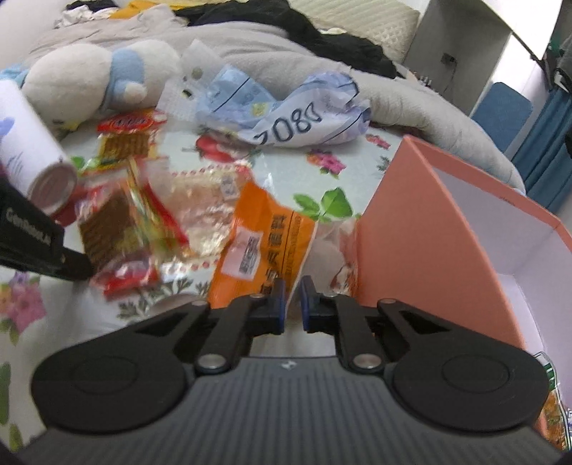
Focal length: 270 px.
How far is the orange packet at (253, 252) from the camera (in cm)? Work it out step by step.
Real size ≈ 5.2 cm
Opposite edges: (227, 242), (299, 271)
Apparent size = √((299 - 227)² + (271 - 242)²) = 78 px
Depth = focal length · real size / apparent size = 270 · 5.2 / 78 = 18.0 cm
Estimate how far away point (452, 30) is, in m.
1.282
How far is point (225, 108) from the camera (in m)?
0.335
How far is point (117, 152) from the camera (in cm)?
23.8
